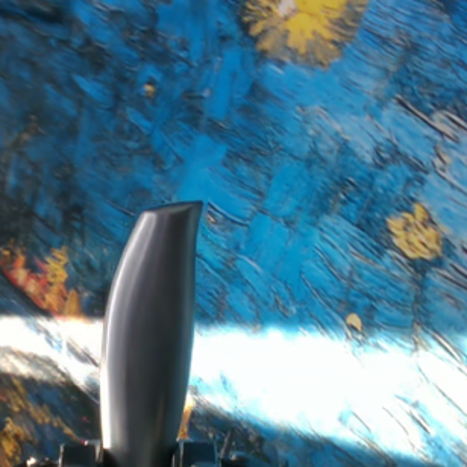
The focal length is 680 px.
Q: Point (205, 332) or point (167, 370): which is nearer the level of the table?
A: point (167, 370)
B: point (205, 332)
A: B
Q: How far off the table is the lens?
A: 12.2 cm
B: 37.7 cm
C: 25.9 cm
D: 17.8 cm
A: C
